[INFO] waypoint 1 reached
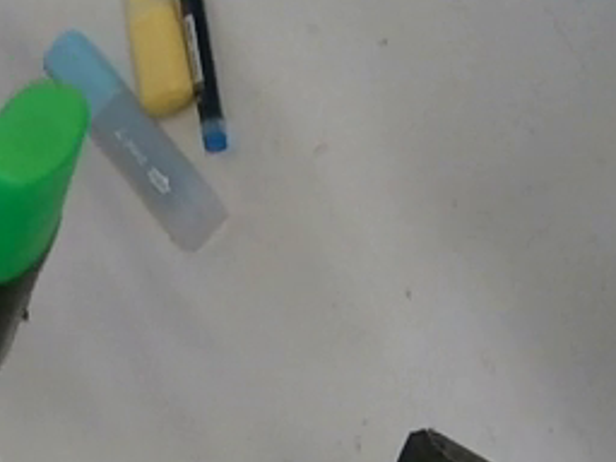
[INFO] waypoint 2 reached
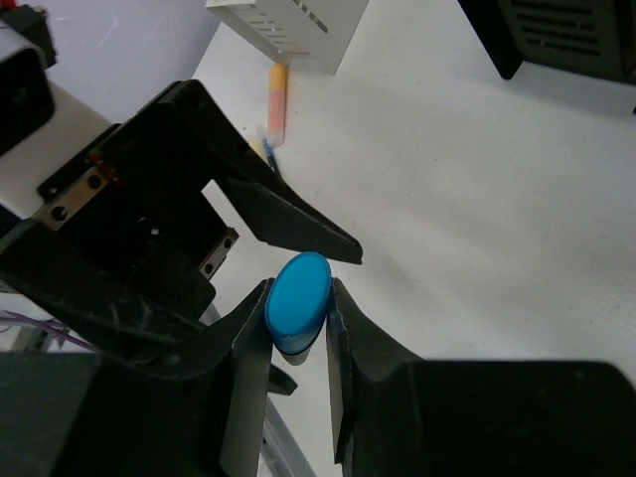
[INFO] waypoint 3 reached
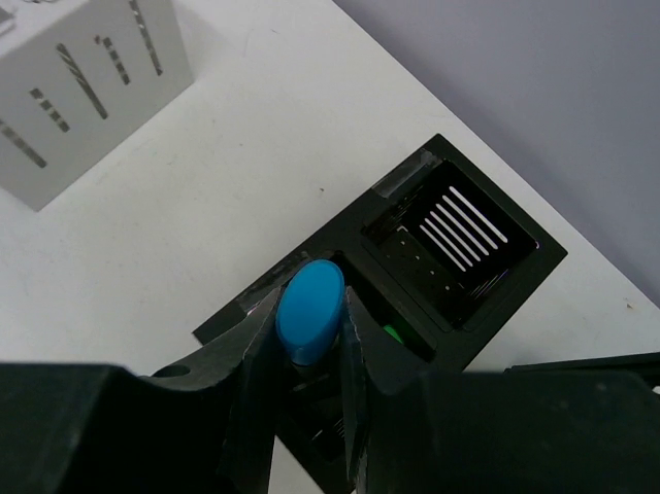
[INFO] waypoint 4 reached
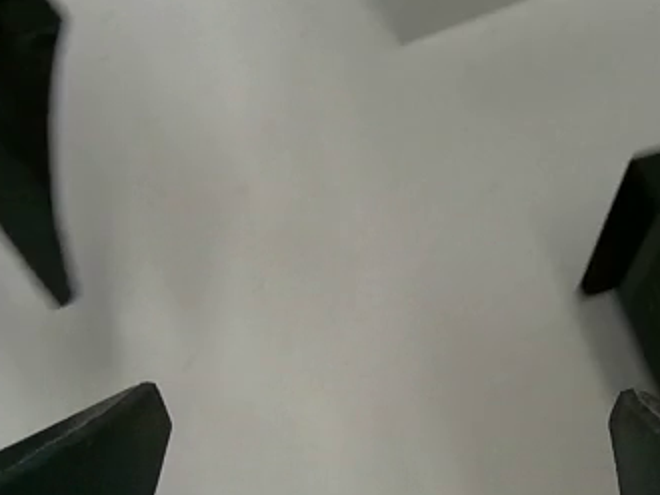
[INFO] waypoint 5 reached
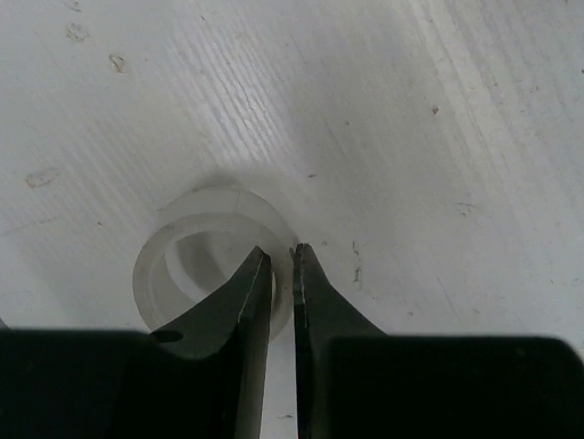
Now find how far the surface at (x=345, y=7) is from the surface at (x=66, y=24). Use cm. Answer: Roughly 8.4 cm.
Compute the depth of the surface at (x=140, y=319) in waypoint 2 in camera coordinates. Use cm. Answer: Roughly 15.3 cm.
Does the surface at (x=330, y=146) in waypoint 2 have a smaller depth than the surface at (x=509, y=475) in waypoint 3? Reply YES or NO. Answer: NO.
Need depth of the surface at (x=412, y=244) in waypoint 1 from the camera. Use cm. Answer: Roughly 34.7 cm.
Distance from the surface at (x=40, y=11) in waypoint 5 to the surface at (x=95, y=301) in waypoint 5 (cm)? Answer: Roughly 10.2 cm.
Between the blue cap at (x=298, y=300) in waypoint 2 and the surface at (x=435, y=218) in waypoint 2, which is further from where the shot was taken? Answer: The surface at (x=435, y=218) in waypoint 2.
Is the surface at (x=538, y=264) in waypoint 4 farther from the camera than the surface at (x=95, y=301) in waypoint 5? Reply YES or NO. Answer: YES.
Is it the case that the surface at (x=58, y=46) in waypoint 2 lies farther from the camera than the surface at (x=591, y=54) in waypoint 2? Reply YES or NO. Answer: YES.
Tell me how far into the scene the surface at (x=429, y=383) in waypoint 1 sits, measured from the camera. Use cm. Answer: Roughly 33.4 cm.
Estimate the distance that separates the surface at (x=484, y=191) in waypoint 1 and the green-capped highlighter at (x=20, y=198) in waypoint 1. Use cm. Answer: Roughly 21.1 cm.
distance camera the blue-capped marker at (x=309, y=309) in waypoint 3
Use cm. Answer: Roughly 11.5 cm.
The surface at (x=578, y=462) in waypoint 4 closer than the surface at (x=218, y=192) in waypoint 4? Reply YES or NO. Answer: YES.
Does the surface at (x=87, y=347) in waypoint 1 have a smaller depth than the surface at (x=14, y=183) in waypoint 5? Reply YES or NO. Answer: NO.
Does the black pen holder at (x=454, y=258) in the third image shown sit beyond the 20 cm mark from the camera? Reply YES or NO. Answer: YES.
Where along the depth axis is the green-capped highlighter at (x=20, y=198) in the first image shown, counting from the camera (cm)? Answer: Roughly 15.9 cm.
